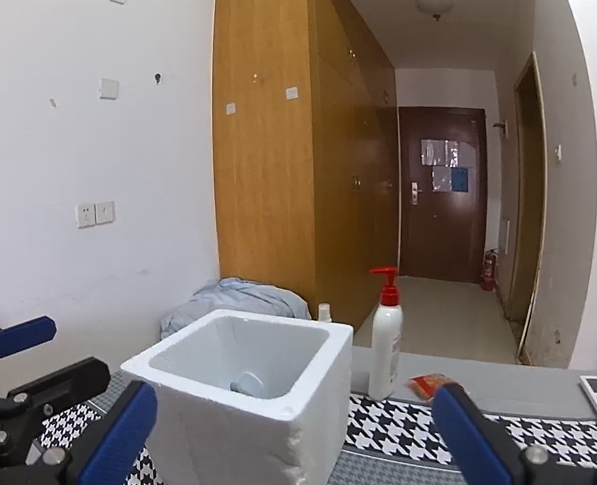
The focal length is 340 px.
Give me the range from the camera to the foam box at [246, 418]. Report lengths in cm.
The foam box at [246, 418] sits 20.6 centimetres from the camera.

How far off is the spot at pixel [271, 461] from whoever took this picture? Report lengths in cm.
In this image, the depth of the spot at pixel [271, 461] is roughly 20.5 centimetres.

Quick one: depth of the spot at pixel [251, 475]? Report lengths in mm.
The distance between the lens and the spot at pixel [251, 475] is 216 millimetres.

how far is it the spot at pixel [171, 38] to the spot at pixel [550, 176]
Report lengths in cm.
The actual distance between the spot at pixel [171, 38] and the spot at pixel [550, 176] is close to 218.5 centimetres.

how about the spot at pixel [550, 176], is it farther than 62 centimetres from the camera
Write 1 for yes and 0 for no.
1

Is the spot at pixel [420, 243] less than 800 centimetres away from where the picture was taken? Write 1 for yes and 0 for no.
1

